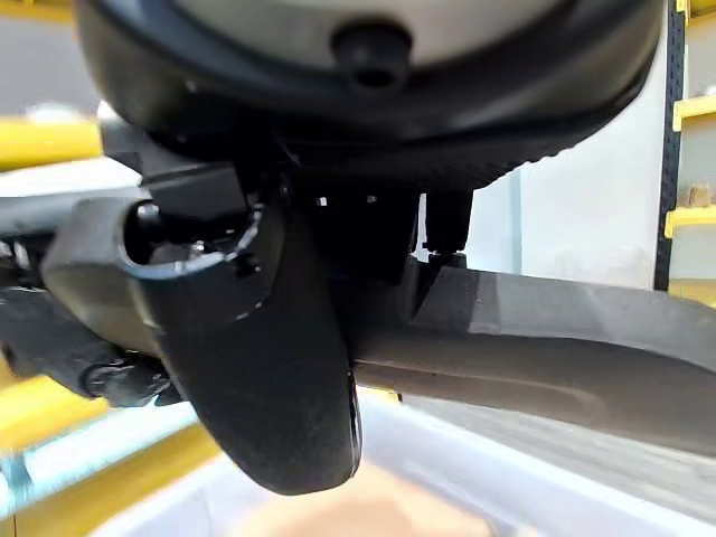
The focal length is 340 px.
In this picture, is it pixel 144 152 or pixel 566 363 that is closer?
pixel 144 152

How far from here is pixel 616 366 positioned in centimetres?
9.8

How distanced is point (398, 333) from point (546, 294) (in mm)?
50

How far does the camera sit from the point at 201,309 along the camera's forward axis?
0.07 m

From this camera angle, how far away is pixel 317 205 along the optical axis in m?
0.10

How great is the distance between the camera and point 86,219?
0.307 ft

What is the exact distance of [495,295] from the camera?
10.7 centimetres

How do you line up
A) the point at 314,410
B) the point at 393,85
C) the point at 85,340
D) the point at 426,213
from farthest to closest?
1. the point at 85,340
2. the point at 426,213
3. the point at 314,410
4. the point at 393,85

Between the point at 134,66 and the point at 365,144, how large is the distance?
0.126 ft

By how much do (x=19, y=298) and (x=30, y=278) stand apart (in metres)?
0.01

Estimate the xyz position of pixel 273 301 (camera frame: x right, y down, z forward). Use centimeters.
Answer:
(-1.7, 0.5, 7.1)

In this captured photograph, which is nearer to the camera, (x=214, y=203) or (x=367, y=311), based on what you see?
(x=214, y=203)

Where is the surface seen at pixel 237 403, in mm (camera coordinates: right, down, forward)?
(-29, 30, 81)

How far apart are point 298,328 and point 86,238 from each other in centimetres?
6.5

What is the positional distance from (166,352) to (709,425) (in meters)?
0.16

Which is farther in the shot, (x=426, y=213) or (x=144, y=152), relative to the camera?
(x=426, y=213)

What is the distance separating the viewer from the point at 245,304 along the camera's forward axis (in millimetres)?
68

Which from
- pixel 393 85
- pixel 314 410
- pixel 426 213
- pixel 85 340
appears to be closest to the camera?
pixel 393 85

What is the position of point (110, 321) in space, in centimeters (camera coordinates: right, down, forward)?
(-7.9, 1.4, 10.8)

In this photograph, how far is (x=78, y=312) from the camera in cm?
10.6

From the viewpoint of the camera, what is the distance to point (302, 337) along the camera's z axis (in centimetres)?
7.8

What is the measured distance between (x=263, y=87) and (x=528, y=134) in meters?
0.05

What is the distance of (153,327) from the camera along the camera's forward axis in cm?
6.8
